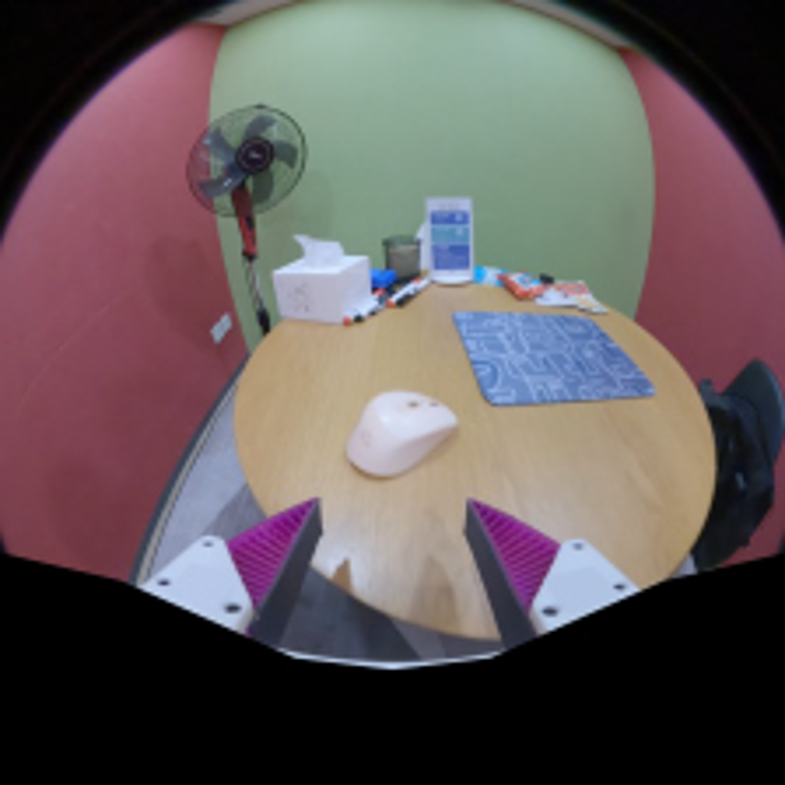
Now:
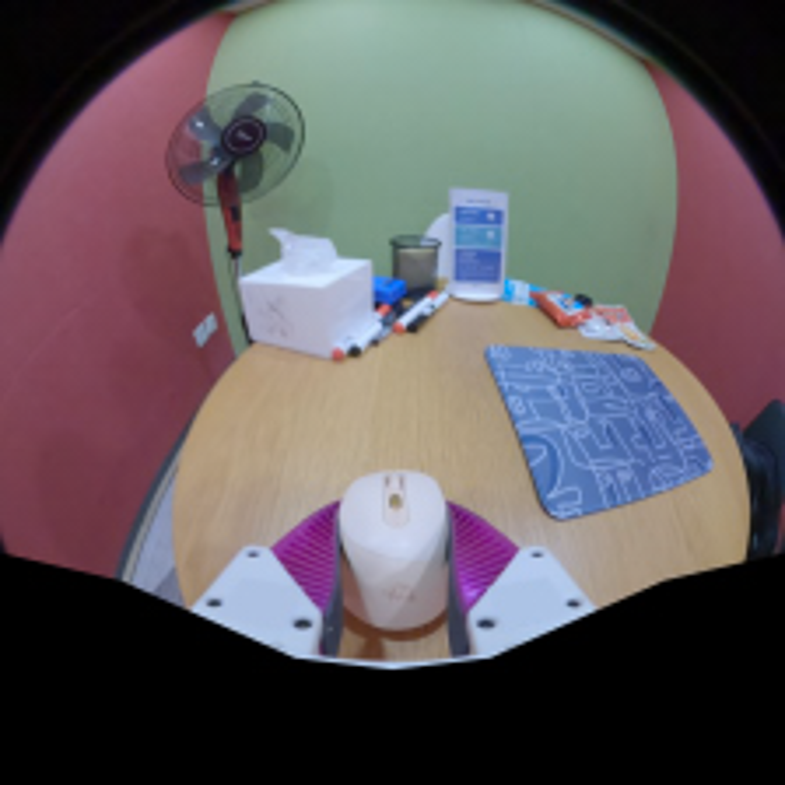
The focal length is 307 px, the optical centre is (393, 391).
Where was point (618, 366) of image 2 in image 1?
[564, 322]
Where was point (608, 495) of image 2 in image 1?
[537, 395]
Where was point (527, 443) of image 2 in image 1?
[476, 364]
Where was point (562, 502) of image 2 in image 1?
[499, 396]
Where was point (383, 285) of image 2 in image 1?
[378, 274]
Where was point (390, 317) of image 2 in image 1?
[384, 296]
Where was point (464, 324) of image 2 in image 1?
[440, 299]
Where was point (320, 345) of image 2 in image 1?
[334, 315]
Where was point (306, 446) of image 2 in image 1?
[328, 372]
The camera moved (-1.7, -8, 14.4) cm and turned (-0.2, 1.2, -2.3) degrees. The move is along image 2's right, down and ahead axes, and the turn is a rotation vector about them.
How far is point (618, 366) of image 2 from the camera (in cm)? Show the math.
In image 1: (564, 322)
Lens distortion: too large to triangulate
Depth: about 36.4 cm
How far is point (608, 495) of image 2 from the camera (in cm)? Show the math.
In image 1: (537, 395)
Lens distortion: too large to triangulate
Depth: about 20.5 cm
